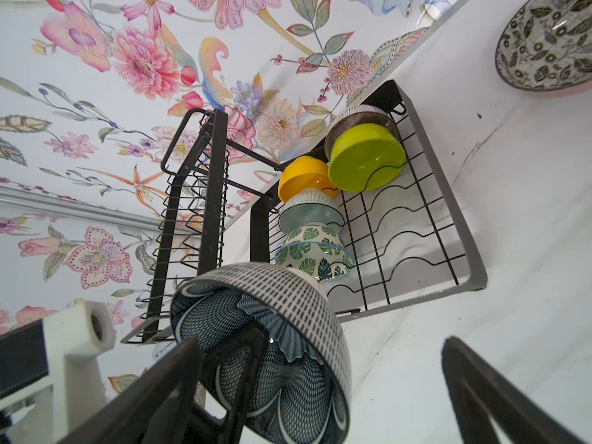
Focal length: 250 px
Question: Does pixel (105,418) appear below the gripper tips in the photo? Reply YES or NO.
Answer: YES.

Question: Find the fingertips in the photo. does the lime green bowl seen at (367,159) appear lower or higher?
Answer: In the photo, the lime green bowl seen at (367,159) appears higher than the fingertips.

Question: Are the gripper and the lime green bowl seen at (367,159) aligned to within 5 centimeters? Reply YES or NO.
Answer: NO

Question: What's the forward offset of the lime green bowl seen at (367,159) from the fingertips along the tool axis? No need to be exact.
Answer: I'd say 13 inches.

